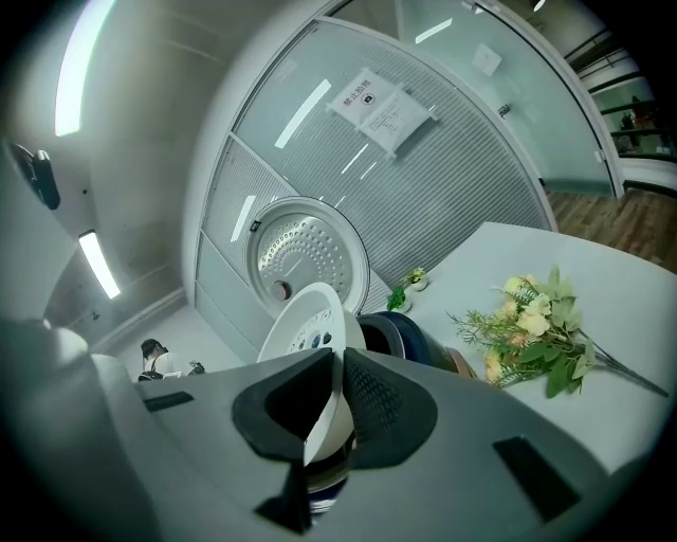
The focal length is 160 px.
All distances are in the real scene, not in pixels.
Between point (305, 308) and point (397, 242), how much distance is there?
83.1 cm

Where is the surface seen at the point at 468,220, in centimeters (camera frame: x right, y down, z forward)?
(71.5, -26.5, 70.4)

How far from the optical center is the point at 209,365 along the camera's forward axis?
226.4 cm

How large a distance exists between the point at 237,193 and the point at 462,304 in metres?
1.580

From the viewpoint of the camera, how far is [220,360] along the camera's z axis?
2.428m

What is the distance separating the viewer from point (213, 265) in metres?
1.687

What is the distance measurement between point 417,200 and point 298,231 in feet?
2.491

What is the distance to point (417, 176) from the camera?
2.341 ft

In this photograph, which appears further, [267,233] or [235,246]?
[235,246]

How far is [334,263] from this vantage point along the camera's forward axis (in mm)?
276

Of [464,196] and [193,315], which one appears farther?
[193,315]

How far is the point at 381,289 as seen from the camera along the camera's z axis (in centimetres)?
102.9

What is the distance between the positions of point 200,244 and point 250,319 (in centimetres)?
115.1

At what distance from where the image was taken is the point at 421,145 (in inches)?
25.15

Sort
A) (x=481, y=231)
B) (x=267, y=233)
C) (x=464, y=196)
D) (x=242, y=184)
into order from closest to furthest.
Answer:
(x=267, y=233) < (x=481, y=231) < (x=464, y=196) < (x=242, y=184)

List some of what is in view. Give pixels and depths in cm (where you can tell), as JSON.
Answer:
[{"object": "flowers", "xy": [534, 324]}, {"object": "cooker", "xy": [398, 332], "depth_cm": 14.6}]

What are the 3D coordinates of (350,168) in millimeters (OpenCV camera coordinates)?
(78, -563, 806)

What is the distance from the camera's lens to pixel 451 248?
0.793 meters
